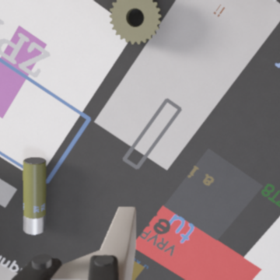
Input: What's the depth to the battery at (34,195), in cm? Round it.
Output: 26cm
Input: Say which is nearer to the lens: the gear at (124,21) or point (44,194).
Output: the gear at (124,21)
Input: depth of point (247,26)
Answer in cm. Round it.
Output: 24cm
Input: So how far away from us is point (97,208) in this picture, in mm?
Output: 280mm
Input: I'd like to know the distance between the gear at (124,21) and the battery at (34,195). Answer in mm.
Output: 123mm
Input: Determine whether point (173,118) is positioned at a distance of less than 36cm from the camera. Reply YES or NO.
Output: YES
